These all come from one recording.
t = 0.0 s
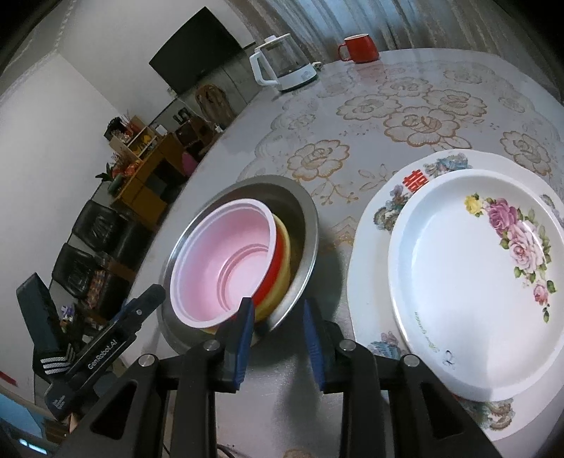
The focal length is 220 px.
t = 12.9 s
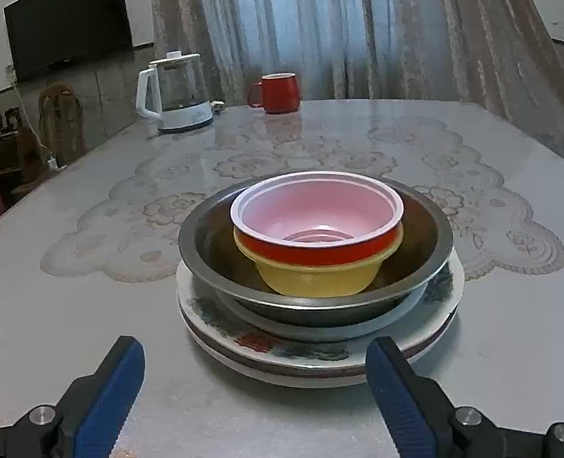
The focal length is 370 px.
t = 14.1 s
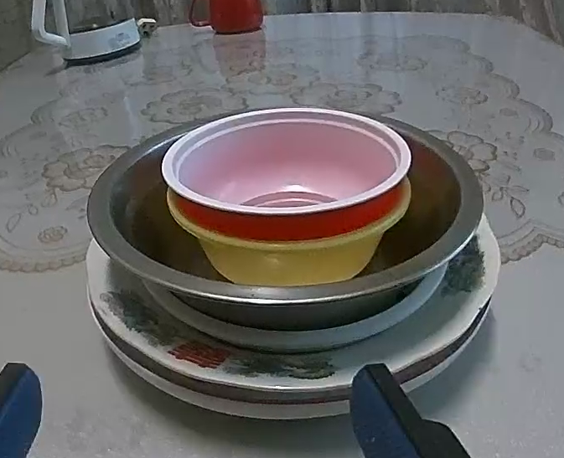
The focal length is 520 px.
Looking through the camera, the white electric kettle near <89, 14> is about 71.4 cm away.
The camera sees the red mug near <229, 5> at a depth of 78.2 cm.
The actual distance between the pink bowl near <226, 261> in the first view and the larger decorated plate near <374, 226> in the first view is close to 14.0 cm.
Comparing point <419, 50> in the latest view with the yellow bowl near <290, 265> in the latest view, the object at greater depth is point <419, 50> in the latest view.
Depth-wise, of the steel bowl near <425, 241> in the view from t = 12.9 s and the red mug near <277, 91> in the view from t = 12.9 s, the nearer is the steel bowl.
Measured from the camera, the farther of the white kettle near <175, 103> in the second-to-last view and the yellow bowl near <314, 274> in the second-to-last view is the white kettle.
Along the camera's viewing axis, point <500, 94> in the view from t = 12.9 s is 153.7 cm out.
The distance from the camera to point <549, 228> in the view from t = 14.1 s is 31.5 cm.
